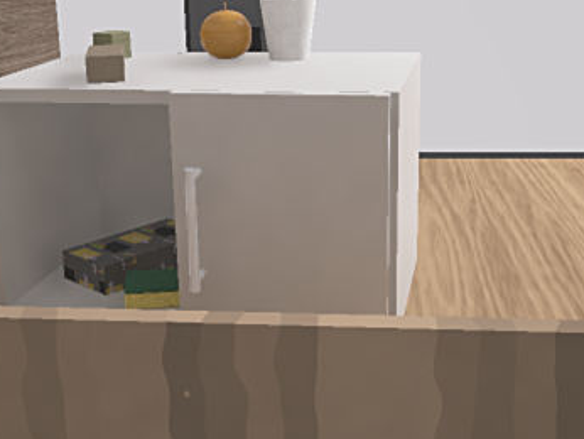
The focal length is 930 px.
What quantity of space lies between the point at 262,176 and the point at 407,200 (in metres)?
0.206

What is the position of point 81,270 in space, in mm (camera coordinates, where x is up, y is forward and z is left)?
(-65, 1173, 267)

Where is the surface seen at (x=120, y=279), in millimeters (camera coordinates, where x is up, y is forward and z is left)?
(-75, 1159, 214)

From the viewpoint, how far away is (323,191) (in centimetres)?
97.1

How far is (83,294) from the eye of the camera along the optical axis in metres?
1.152

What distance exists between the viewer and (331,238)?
38.77 inches

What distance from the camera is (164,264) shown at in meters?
1.209

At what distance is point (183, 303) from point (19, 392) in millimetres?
398

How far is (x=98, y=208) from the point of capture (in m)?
1.370

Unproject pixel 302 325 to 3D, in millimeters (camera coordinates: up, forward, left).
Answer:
(-70, 618, -7)

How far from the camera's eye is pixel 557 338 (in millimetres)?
605

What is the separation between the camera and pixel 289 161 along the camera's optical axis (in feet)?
3.176

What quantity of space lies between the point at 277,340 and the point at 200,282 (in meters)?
0.387

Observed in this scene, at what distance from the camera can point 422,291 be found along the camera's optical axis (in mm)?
1188

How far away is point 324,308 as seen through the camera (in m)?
1.010

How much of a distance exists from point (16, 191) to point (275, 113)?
36.7 cm
